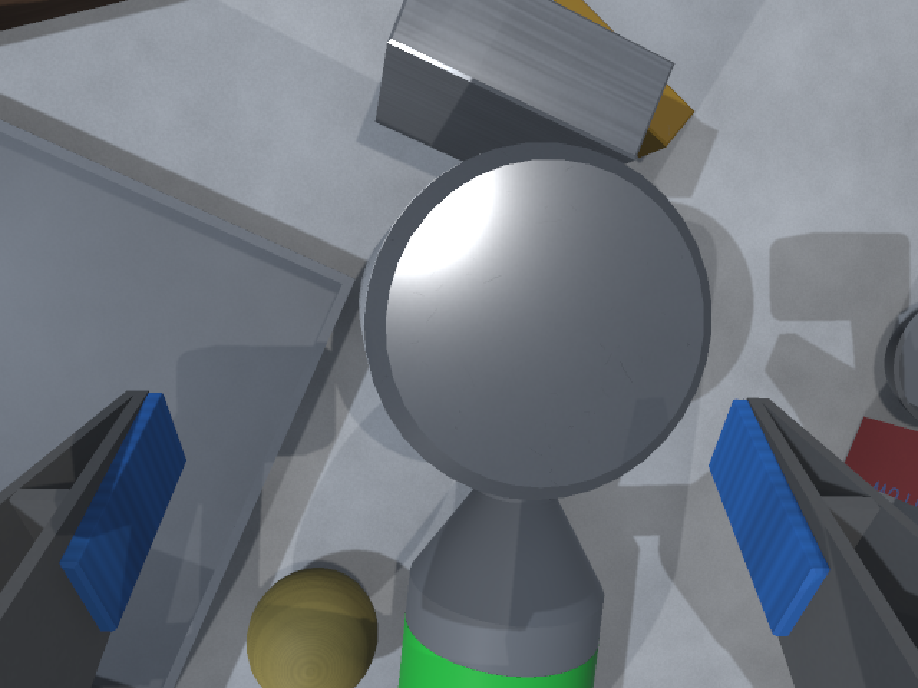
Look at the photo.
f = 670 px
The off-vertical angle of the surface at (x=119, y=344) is 90°.
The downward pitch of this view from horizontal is 79°.
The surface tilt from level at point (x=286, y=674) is 20°.
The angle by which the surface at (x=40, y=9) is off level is 90°.
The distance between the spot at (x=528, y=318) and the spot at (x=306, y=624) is 131 mm.
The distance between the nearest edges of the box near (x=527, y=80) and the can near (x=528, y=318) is 10 mm.
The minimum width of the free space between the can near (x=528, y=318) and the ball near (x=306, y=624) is 63 mm.
